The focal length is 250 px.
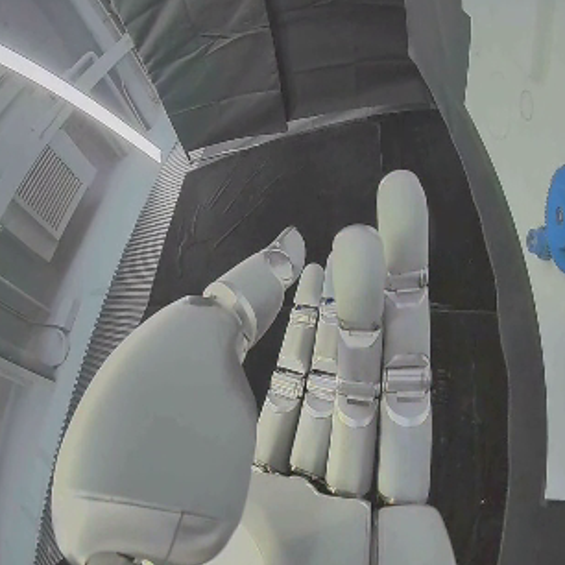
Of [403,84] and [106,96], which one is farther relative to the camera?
[106,96]

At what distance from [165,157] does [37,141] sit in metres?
0.910

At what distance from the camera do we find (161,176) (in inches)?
61.51

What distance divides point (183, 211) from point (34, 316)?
1.198 metres

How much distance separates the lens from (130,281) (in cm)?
118.1

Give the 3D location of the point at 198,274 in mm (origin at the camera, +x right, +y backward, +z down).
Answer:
(-350, -1013, -33)

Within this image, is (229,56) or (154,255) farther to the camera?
(154,255)

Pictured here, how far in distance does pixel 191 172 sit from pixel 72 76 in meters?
1.101

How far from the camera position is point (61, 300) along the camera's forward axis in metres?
1.233

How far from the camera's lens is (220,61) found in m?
0.975

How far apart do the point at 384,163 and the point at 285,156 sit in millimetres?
451

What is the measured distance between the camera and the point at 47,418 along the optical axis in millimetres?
940

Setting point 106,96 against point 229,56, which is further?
point 106,96

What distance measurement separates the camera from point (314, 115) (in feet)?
3.768

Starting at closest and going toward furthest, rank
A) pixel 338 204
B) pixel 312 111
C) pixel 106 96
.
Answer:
pixel 338 204 < pixel 312 111 < pixel 106 96

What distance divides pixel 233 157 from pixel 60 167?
4.090 ft

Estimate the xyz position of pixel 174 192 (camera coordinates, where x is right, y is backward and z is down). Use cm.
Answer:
(-62.7, -138.1, -44.5)

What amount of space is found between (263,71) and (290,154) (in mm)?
330

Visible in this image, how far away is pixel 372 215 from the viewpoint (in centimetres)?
85.1

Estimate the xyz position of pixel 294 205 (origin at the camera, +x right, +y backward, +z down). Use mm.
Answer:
(51, -991, -243)

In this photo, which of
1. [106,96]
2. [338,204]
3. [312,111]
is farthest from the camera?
[106,96]

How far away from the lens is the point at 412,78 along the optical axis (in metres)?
0.895

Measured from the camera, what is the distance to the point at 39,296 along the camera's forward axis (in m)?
1.156
